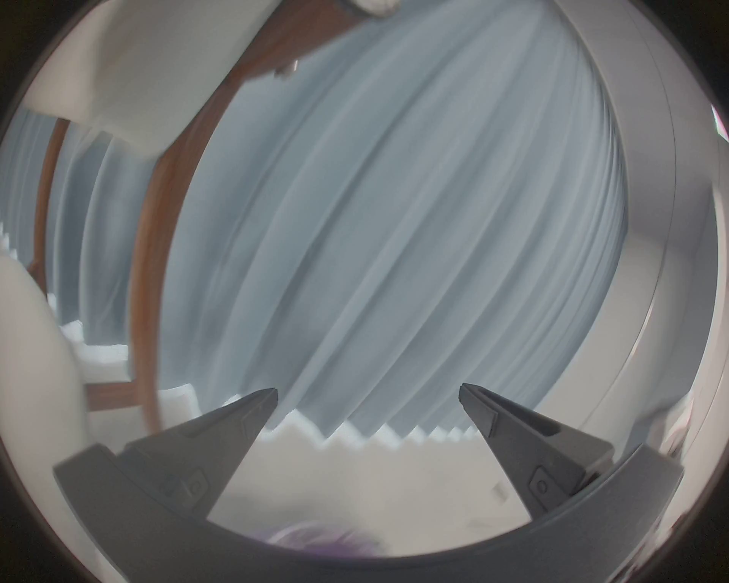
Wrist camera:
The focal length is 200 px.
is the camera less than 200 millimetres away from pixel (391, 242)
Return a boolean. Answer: false
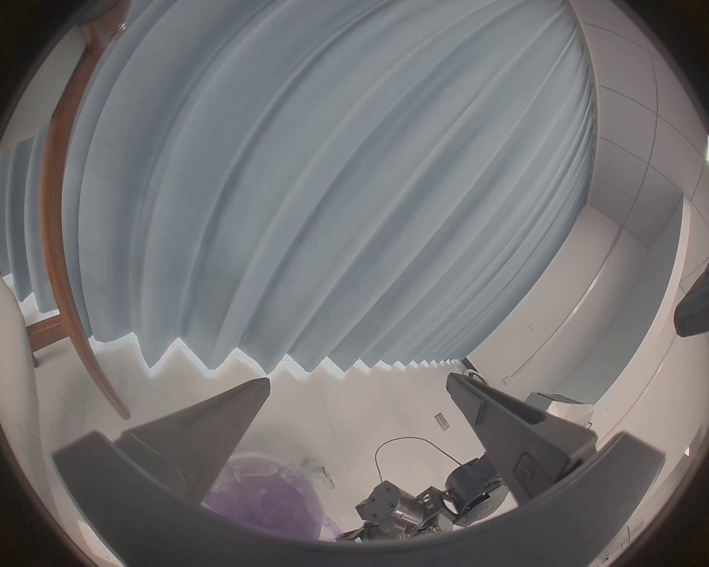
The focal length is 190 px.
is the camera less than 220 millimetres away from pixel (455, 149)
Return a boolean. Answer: false
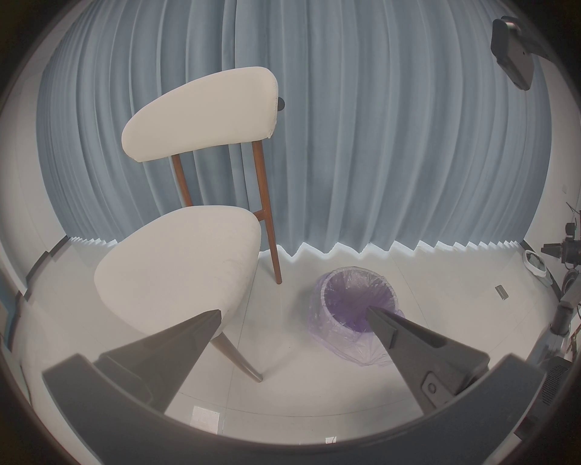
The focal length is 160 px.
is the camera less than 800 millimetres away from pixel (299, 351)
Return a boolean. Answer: true
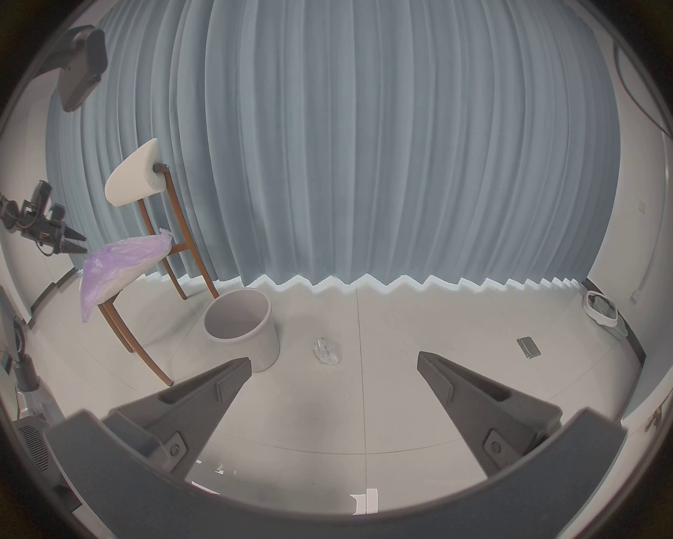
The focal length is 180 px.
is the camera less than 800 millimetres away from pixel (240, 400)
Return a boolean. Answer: true
